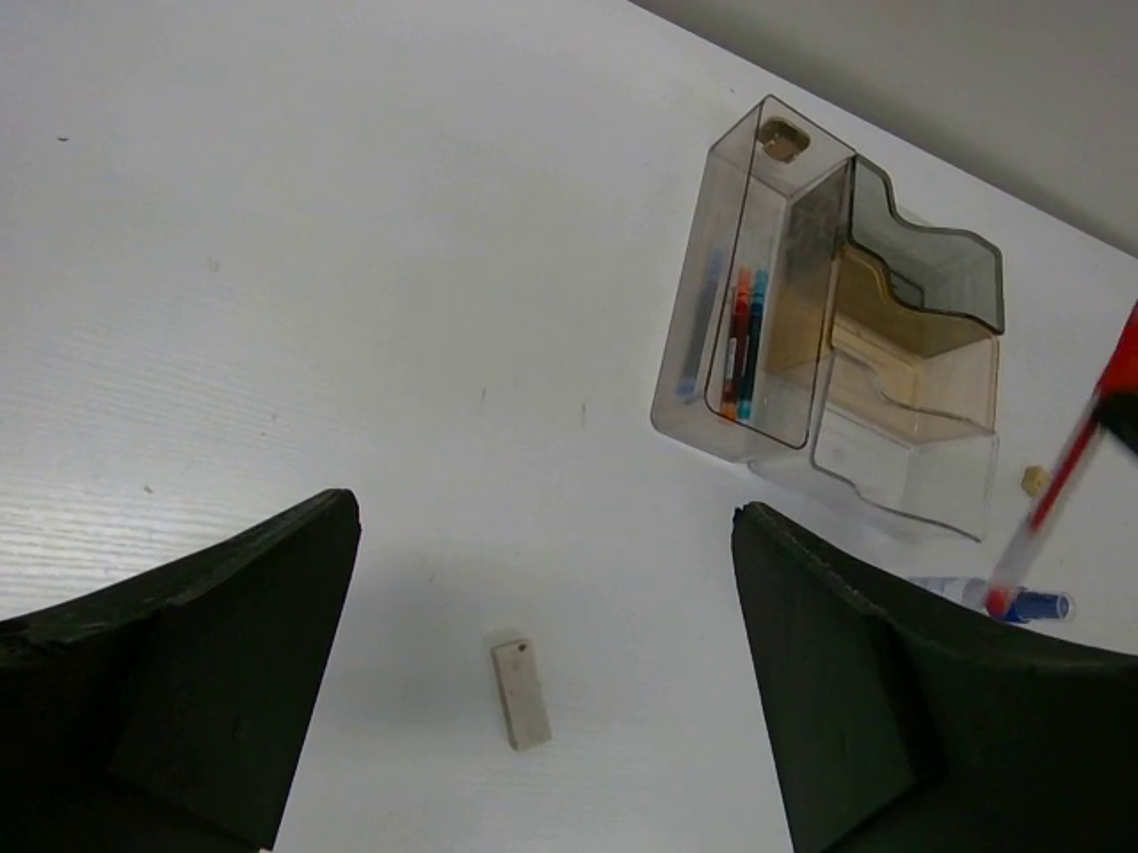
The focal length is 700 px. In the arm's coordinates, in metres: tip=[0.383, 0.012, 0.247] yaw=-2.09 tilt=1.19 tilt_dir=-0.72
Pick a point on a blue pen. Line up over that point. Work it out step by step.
Blue pen: at (760, 276)
Spot straight below the gripper: (357, 570)
Offset right in the picture ≈ 0.263 m
Offset up in the picture ≈ 0.217 m
Picture right, in the arm's axes = (cos(yaw), sin(yaw)) = (cos(-2.09), sin(-2.09)) = (-0.496, -0.868)
Picture up, in the arm's axes = (-sin(yaw), cos(yaw)) = (0.868, -0.496)
Move = offset right × picture right + offset up × picture up = 0.263 × (-0.496, -0.868) + 0.217 × (0.868, -0.496) = (0.058, -0.336) m
Goal = tip + move = (0.383, 0.012) + (0.058, -0.336) = (0.441, -0.324) m
Distance to move = √(0.058² + (-0.336)²) = 0.341 m
Lined up before the move (within 0.02 m)? 0.341 ≥ 0.02, so no
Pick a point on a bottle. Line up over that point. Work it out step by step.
Bottle: at (1053, 612)
Spot straight below the gripper: (357, 570)
Offset right in the picture ≈ 0.364 m
Offset up in the picture ≈ -0.018 m
Picture right, in the arm's axes = (cos(yaw), sin(yaw)) = (cos(-2.09), sin(-2.09)) = (-0.496, -0.868)
Picture up, in the arm's axes = (-sin(yaw), cos(yaw)) = (0.868, -0.496)
Move = offset right × picture right + offset up × picture up = 0.364 × (-0.496, -0.868) + (-0.018) × (0.868, -0.496) = (-0.196, -0.307) m
Goal = tip + move = (0.383, 0.012) + (-0.196, -0.307) = (0.187, -0.295) m
Distance to move = √((-0.196)² + (-0.307)²) = 0.364 m
Lined up before the move (within 0.02 m)? 0.364 ≥ 0.02, so no
